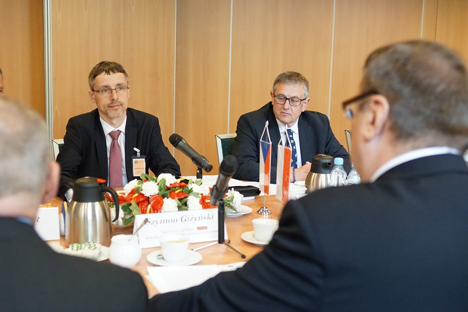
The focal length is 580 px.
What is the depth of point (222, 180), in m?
1.67
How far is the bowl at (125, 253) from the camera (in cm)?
153.5
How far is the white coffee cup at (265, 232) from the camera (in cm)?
178.2
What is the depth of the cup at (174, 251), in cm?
156.6
